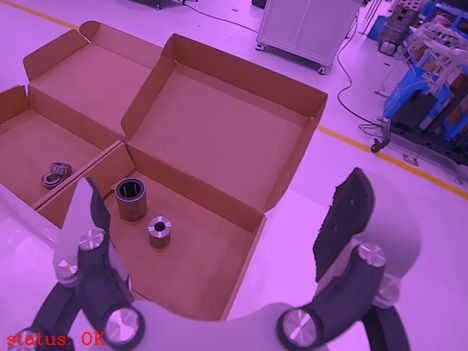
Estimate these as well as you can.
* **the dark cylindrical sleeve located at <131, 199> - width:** 1.8 inches
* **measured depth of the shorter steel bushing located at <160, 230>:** 15.8 inches
